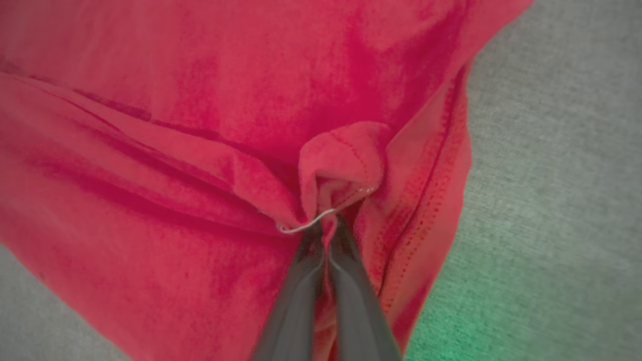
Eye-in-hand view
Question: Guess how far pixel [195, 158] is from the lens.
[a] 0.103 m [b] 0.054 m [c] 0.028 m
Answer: [a] 0.103 m

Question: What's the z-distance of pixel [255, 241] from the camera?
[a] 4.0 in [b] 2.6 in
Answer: [a] 4.0 in

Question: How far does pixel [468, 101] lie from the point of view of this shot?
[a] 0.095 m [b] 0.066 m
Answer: [a] 0.095 m

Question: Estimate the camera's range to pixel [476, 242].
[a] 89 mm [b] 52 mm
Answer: [a] 89 mm

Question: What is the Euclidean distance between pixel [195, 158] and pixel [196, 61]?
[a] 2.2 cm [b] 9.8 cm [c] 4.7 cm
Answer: [c] 4.7 cm

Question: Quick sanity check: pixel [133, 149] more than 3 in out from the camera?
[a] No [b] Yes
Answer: [b] Yes

